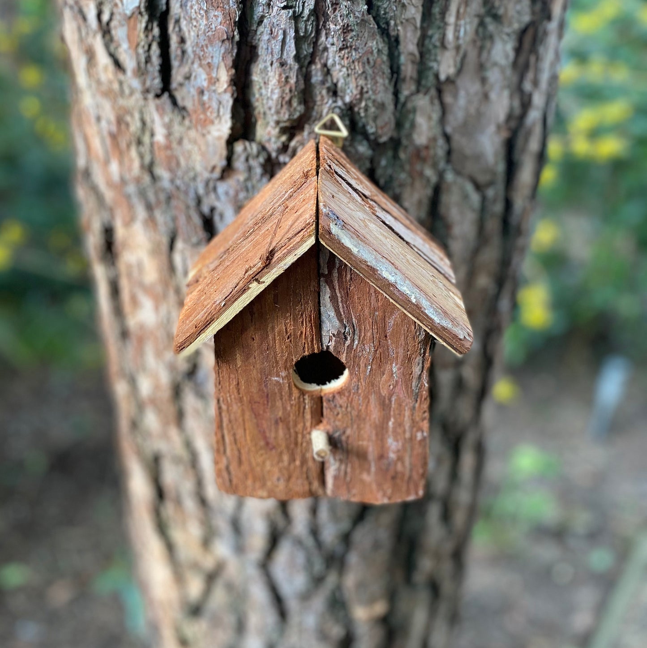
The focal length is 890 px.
What's the depth to the rustic wooden birdhouse seen at (323,336) (cm)?
47.9cm
How far back from the lens is the birdhouse roof seen at (335,230) (cm)?
41.9cm
The point at (395,434) vs the right roof panel seen at (388,248): is the first one farther from the camera? (yes/no)
yes
From the camera, how far is the point at (183,237) (cm)?
58.0cm
